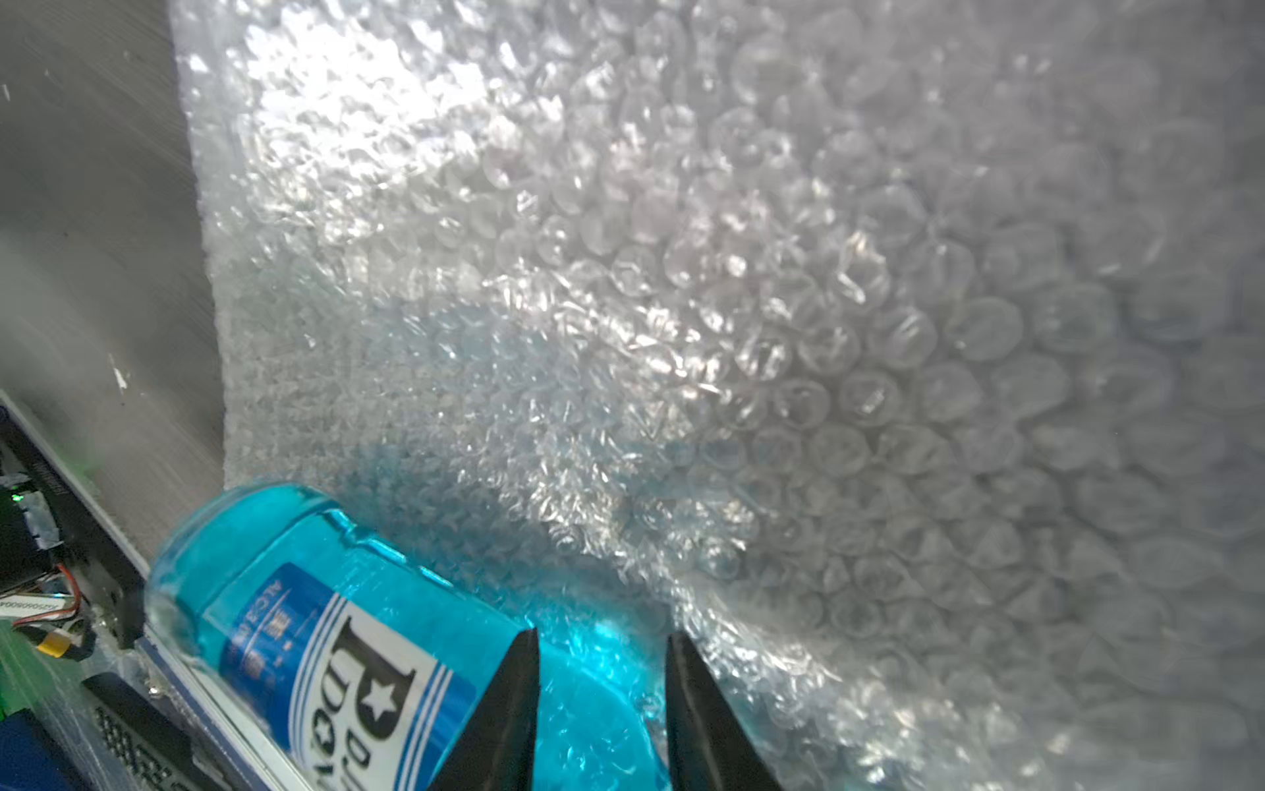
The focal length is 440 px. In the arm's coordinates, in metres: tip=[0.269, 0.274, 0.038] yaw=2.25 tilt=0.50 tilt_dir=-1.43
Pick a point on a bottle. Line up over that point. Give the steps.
Bottle: pixel (340, 638)
Where the gripper would land: (655, 588)
Offset right in the image ≈ -0.062 m
Offset up in the image ≈ -0.004 m
Image right, in the arm's axes = (cos(yaw), sin(yaw)) = (cos(2.25), sin(2.25)) = (-0.628, 0.778)
Image up, in the arm's axes = (-sin(yaw), cos(yaw)) = (-0.778, -0.628)
Move = offset right * image right + offset up * image up = -0.062 * (-0.628, 0.778) + (-0.004) * (-0.778, -0.628) = (0.042, -0.046) m
Goal = tip + move = (0.269, 0.274) + (0.042, -0.046) = (0.311, 0.228) m
Distance to move = sqrt(0.042^2 + (-0.046)^2) = 0.062 m
Lined up before moving (within 0.02 m)? 0.062 >= 0.02, so no
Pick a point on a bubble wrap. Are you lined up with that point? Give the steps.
Bubble wrap: pixel (753, 320)
Where the gripper would land: (655, 588)
Offset right in the image ≈ 0.021 m
Offset up in the image ≈ 0.066 m
Image right, in the arm's axes = (cos(yaw), sin(yaw)) = (cos(2.25), sin(2.25)) = (-0.628, 0.778)
Image up, in the arm's axes = (-sin(yaw), cos(yaw)) = (-0.778, -0.628)
Move = offset right * image right + offset up * image up = 0.021 * (-0.628, 0.778) + 0.066 * (-0.778, -0.628) = (-0.065, -0.025) m
Goal = tip + move = (0.269, 0.274) + (-0.065, -0.025) = (0.204, 0.249) m
Distance to move = sqrt((-0.065)^2 + (-0.025)^2) = 0.070 m
Lined up (within 0.02 m)? 0.070 >= 0.02, so no
